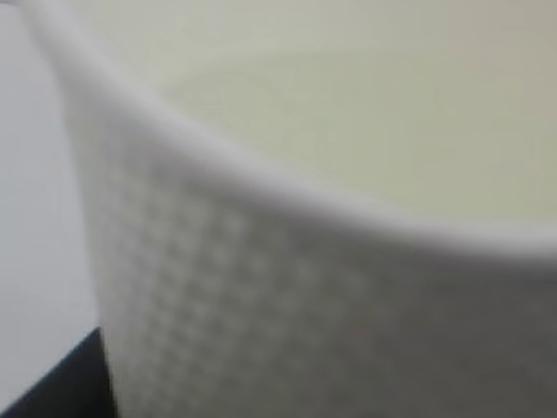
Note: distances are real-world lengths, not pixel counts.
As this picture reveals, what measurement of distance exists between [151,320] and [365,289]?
0.024 m

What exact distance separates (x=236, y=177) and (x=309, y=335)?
0.015 meters

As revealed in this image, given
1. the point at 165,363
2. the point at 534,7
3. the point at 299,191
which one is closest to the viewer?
the point at 299,191

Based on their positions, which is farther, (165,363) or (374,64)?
(374,64)

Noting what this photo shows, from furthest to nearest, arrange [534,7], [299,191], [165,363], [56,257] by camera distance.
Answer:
1. [56,257]
2. [534,7]
3. [165,363]
4. [299,191]

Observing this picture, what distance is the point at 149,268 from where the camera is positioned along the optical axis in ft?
0.228

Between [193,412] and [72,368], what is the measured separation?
3.0 centimetres

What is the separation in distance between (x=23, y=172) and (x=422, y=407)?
0.424m

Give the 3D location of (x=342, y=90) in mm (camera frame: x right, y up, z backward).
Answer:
(10, 19, -129)

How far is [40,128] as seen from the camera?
1.642ft

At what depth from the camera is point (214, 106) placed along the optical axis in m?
0.124

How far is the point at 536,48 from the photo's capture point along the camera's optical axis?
11.5 cm

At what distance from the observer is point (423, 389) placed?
0.220ft

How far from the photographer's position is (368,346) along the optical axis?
0.208ft

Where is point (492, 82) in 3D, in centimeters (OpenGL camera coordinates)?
(3.3, 1.9, -12.1)

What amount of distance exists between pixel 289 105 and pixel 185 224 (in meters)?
0.070

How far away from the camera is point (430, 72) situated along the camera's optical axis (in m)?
0.125

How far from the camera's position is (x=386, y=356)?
0.064 metres

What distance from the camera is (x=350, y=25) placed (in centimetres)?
12.5

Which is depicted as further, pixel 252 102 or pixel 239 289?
pixel 252 102

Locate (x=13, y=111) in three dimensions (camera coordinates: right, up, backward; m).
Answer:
(-0.167, 0.062, -0.514)

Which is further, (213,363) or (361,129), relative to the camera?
(361,129)
